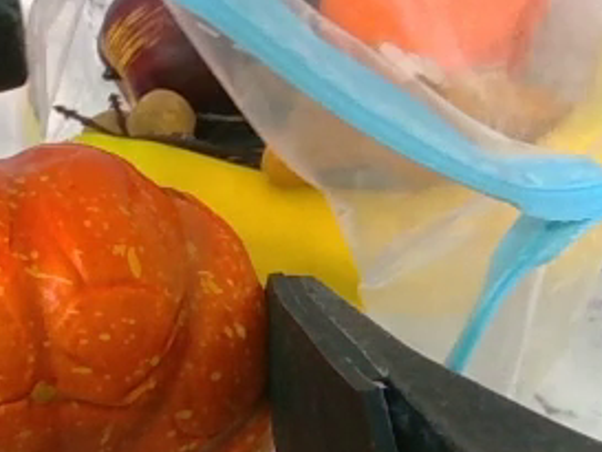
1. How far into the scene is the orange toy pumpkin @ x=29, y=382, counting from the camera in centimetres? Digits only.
11.7
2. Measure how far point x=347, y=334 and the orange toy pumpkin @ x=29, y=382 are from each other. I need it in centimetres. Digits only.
3.9
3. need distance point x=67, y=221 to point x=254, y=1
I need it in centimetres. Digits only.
3.7
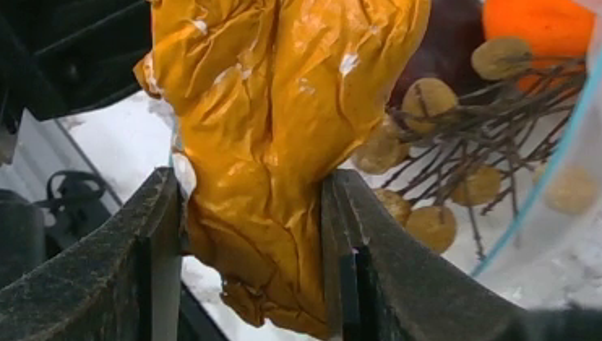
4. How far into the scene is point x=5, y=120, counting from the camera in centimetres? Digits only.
17.5
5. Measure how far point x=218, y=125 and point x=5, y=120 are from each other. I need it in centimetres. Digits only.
7.5
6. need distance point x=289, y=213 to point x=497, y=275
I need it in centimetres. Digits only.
26.8
